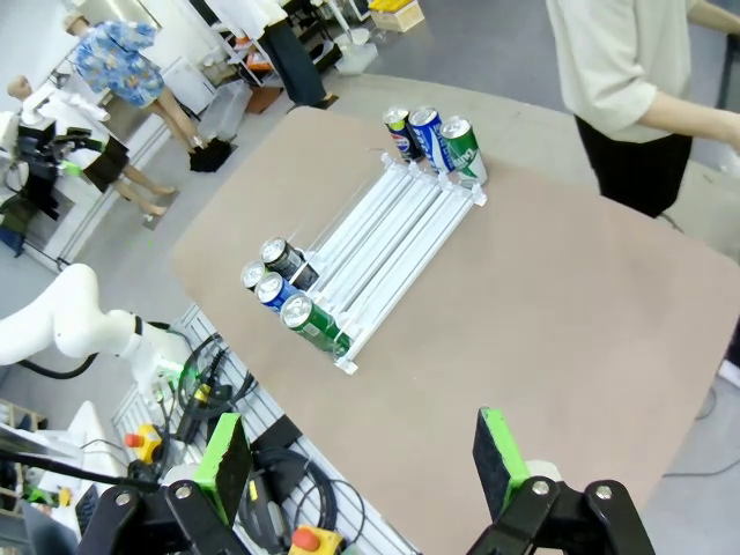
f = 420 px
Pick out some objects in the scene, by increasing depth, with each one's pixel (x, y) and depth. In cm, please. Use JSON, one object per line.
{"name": "green soda can", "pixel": [298, 313], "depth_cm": 57.8}
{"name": "blue soda can", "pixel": [273, 289], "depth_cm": 61.8}
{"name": "green soda can", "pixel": [464, 148], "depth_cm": 64.9}
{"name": "black soda can", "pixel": [279, 256], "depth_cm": 67.6}
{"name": "blue soda can", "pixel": [426, 123], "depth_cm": 68.0}
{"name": "black soda can", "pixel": [396, 118], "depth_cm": 73.5}
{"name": "white metal rail rack", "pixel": [365, 260], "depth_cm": 75.0}
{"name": "blue floral shirt", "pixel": [108, 56], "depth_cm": 211.8}
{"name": "cardboard box", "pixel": [402, 20], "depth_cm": 283.2}
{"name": "clear plastic bin", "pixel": [357, 54], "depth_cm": 283.5}
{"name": "clear plastic bin", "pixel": [222, 118], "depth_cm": 304.1}

